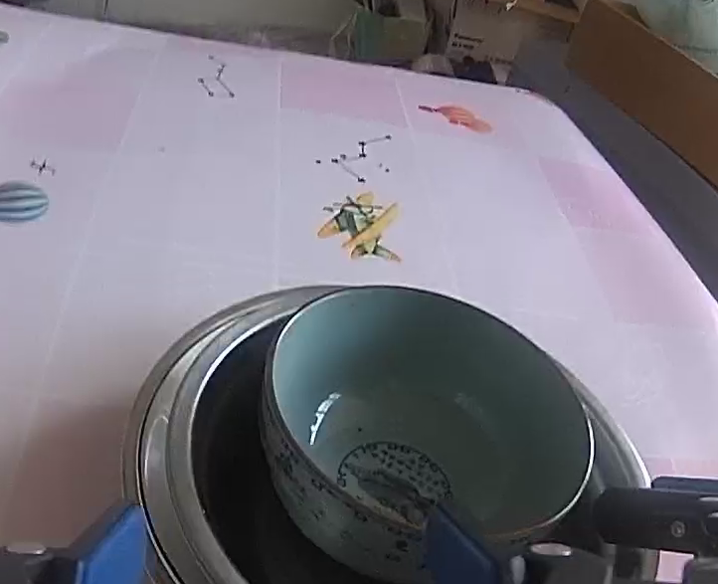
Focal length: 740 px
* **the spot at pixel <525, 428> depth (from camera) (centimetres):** 26.6
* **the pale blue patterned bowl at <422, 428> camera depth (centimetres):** 28.4
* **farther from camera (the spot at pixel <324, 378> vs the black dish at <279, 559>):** spot at pixel <324, 378>
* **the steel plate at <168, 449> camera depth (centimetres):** 21.8
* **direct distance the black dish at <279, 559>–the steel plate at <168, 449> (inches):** 1.9
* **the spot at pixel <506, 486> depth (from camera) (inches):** 10.1
